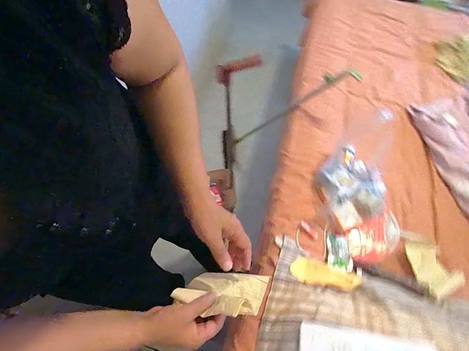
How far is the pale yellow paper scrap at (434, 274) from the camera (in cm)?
74.7
